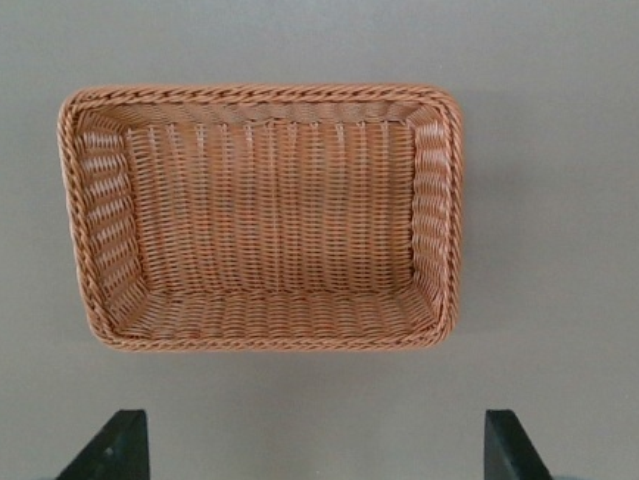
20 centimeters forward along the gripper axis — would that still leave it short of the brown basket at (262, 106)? Yes.
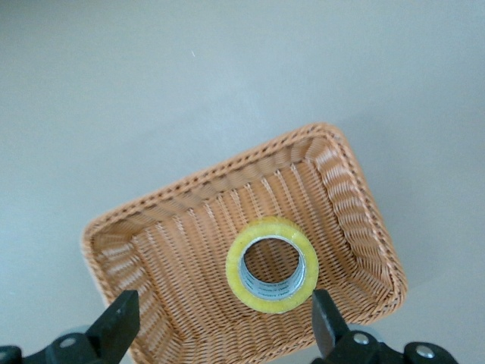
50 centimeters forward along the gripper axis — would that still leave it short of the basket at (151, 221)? No.
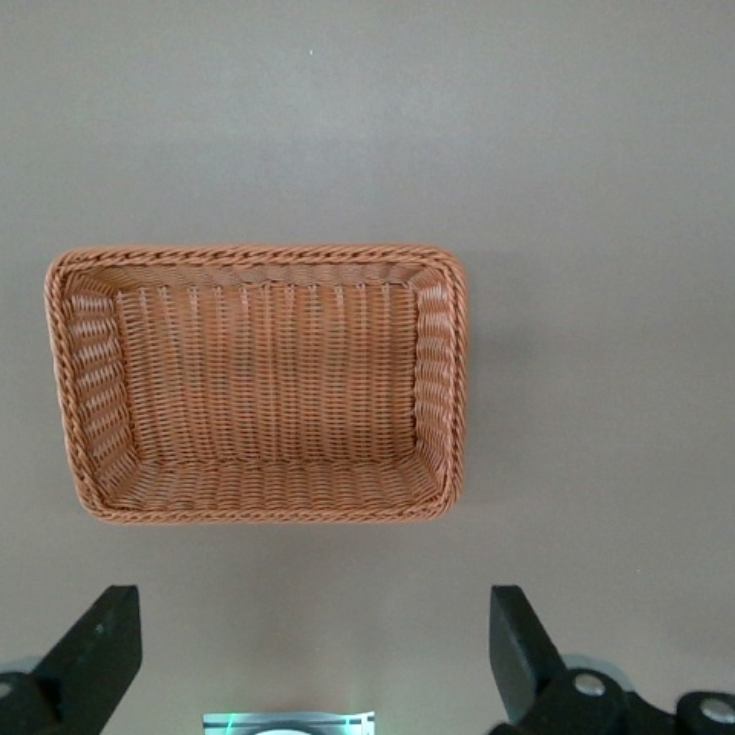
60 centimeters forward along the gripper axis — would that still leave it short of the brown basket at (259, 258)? No.
